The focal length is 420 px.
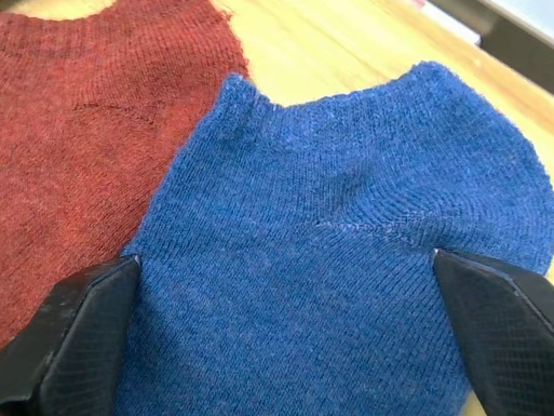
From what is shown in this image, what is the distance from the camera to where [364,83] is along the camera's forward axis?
0.143 meters

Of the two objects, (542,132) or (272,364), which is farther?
(542,132)

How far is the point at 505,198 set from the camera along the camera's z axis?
0.360 ft

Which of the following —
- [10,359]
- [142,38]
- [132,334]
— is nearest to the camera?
[10,359]

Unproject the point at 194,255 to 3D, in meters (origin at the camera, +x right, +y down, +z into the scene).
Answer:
(-0.020, 0.011, 0.099)

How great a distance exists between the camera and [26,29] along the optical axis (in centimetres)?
13.0

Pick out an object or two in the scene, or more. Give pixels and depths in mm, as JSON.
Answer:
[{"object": "blue sock", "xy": [338, 322], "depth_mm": 95}]

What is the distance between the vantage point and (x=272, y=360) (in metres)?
0.093

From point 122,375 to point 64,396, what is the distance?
2.8cm

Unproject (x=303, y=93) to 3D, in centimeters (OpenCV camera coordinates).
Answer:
(0.8, -3.7, 13.7)

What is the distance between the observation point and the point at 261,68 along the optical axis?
5.45 inches

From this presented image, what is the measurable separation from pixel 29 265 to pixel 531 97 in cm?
16.3

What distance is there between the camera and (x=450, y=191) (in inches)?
4.25

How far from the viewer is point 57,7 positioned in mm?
143

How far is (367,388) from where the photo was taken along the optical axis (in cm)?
9.0

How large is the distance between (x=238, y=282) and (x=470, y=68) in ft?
0.381

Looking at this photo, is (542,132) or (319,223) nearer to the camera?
(319,223)

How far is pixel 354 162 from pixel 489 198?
0.114 ft
